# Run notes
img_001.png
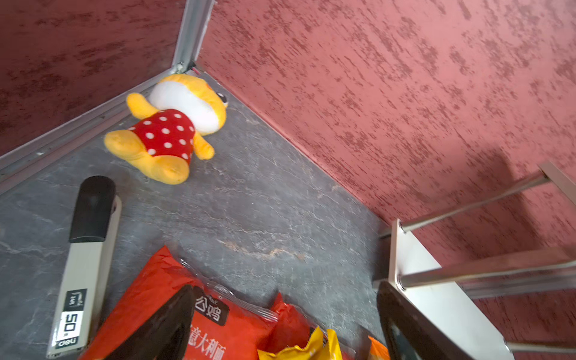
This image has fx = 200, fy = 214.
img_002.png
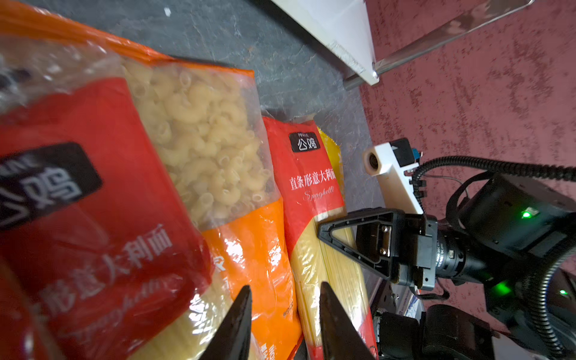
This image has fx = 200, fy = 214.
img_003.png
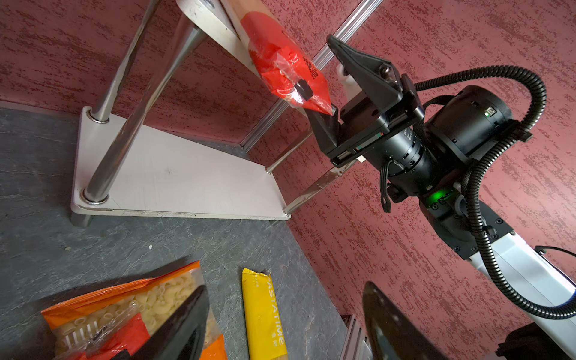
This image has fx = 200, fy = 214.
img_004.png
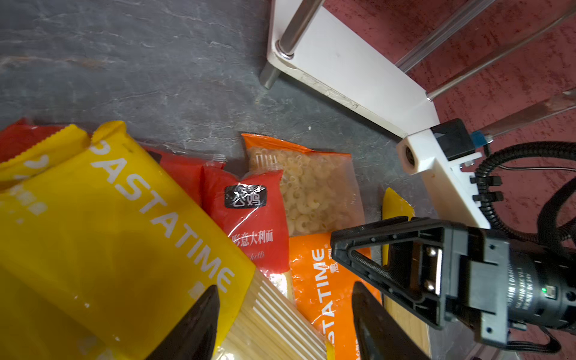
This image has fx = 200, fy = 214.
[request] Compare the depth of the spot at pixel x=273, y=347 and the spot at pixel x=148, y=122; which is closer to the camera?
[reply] spot at pixel x=273, y=347
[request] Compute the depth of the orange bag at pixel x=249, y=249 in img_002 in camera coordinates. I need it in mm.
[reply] 150
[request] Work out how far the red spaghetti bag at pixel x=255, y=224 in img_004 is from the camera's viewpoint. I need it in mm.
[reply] 199
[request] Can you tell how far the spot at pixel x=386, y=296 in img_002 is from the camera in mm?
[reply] 407
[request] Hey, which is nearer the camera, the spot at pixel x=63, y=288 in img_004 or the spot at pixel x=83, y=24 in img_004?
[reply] spot at pixel x=63, y=288 in img_004
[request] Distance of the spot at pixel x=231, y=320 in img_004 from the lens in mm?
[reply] 141
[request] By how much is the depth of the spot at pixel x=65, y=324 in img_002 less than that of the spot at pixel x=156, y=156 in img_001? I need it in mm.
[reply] 185
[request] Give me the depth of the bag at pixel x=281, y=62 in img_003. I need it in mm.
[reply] 155
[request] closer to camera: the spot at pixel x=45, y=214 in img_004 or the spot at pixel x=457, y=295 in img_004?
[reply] spot at pixel x=45, y=214 in img_004
